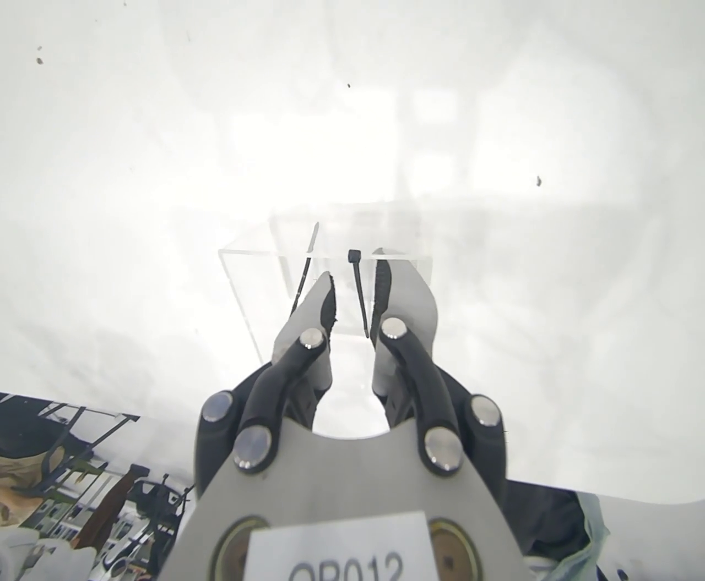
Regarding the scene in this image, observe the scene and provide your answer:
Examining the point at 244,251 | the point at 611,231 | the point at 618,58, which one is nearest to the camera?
the point at 618,58

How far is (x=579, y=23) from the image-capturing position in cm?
8.1

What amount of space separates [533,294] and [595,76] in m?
0.097

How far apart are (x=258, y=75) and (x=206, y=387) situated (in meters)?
0.286

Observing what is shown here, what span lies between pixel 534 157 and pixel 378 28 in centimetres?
8.0

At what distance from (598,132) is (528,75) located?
3.6 cm

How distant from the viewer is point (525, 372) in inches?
6.75

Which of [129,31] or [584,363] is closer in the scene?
[129,31]

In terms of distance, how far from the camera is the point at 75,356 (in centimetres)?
28.2

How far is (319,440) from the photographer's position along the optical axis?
0.062m

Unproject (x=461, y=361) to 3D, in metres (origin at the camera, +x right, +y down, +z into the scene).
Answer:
(0.076, 0.059, 0.177)

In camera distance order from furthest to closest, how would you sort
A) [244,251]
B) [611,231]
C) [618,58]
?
[244,251]
[611,231]
[618,58]

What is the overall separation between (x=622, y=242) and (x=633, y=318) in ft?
0.167

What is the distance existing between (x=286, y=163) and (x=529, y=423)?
258 millimetres

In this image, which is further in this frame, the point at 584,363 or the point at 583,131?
the point at 584,363

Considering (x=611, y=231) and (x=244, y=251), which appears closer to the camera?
(x=611, y=231)

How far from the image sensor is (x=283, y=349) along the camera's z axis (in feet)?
0.285

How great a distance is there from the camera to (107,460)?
3282mm

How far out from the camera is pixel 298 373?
7.6 cm

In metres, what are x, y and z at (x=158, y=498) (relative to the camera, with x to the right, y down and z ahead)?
(-2.478, 2.755, 3.042)

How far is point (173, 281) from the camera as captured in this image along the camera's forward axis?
0.186 metres

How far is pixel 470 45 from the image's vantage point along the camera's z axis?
9.0cm

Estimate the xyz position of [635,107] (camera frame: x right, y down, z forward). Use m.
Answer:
(0.102, -0.063, 0.090)
